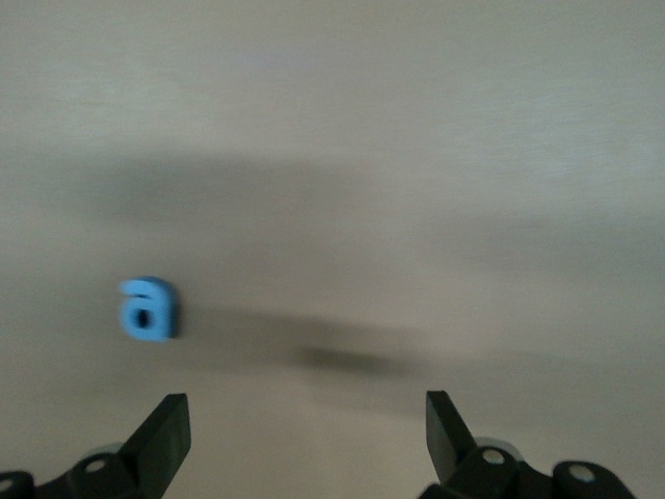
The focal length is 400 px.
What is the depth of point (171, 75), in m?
0.189
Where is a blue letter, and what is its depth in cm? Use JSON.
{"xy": [149, 312], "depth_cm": 21.1}
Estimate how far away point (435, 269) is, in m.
0.200
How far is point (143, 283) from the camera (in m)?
0.204
